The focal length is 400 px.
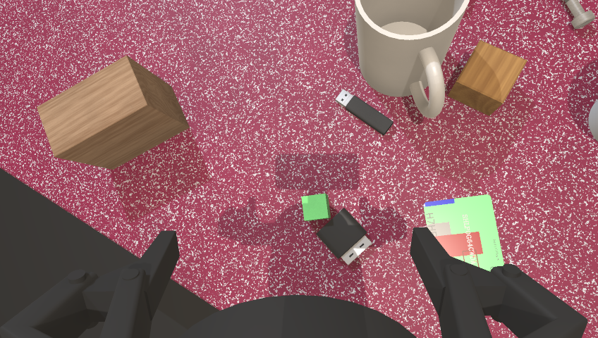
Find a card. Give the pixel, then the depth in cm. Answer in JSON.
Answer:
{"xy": [466, 229], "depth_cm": 32.5}

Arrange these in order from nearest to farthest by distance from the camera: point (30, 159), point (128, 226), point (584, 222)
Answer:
point (584, 222) < point (128, 226) < point (30, 159)

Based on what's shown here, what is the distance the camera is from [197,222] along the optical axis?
1.207 ft

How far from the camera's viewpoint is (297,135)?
14.27 inches

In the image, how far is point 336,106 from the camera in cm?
36.0

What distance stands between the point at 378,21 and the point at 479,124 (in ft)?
0.41

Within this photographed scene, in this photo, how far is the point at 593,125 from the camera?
0.31m

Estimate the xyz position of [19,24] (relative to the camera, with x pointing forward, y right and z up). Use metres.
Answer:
(0.436, -0.308, 0.160)

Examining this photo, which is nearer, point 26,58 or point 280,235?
point 280,235

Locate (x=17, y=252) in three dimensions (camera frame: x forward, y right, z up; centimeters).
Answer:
(131.9, -93.5, -27.8)

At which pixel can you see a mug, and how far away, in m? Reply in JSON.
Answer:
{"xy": [403, 54], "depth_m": 0.264}

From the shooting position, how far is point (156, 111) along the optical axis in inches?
12.83

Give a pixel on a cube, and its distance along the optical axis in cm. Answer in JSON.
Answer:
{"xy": [487, 78], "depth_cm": 30.2}

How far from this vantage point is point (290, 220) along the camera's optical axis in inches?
13.89

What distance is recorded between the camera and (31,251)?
1.31 meters

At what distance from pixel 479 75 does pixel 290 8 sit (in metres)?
0.19

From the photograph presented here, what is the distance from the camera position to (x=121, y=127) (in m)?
0.32

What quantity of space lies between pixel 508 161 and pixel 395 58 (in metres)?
0.14

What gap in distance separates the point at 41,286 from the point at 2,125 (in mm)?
1095

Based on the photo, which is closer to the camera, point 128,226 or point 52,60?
point 128,226

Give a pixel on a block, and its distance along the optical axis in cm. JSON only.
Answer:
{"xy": [316, 207], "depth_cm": 33.0}

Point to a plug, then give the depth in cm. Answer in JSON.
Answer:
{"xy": [344, 236], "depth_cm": 33.1}
